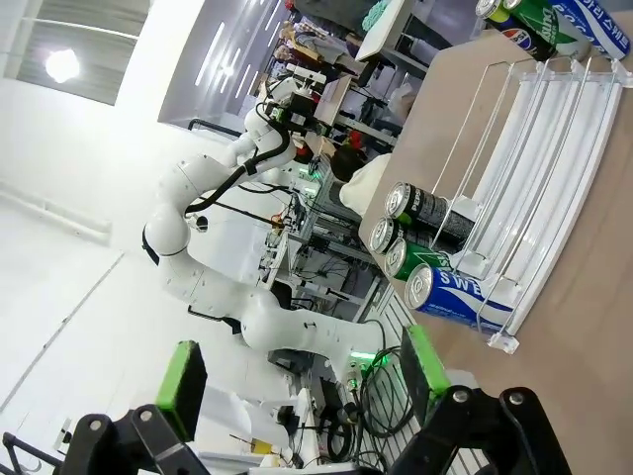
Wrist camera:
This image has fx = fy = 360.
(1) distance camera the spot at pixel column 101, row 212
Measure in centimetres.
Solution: 383
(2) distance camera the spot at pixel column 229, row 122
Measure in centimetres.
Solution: 492
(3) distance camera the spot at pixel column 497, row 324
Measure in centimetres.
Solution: 38
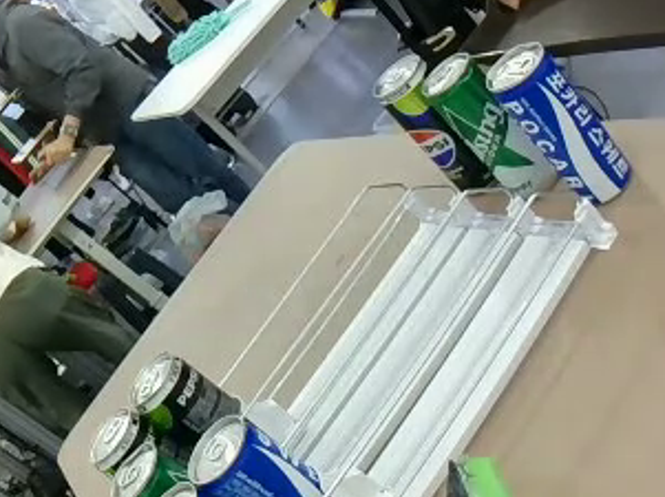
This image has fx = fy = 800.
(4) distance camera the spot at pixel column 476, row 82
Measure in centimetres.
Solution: 63
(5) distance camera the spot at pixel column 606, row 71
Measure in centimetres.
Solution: 241
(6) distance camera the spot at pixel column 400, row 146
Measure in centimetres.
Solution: 93
